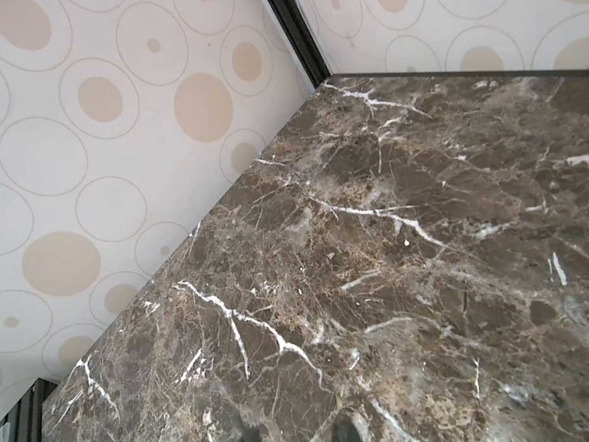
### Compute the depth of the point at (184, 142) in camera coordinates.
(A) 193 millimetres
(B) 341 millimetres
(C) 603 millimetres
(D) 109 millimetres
(C) 603 millimetres

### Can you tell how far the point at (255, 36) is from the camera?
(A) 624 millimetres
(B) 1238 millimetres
(A) 624 millimetres

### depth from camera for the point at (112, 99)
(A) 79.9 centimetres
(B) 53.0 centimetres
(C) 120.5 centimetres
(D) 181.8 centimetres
(B) 53.0 centimetres

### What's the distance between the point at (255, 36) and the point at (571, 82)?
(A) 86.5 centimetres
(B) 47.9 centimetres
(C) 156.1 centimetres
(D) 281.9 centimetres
(B) 47.9 centimetres

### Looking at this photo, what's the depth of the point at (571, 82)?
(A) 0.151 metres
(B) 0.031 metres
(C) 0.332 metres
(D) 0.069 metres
(C) 0.332 metres

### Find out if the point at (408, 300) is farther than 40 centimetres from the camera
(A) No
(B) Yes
(A) No

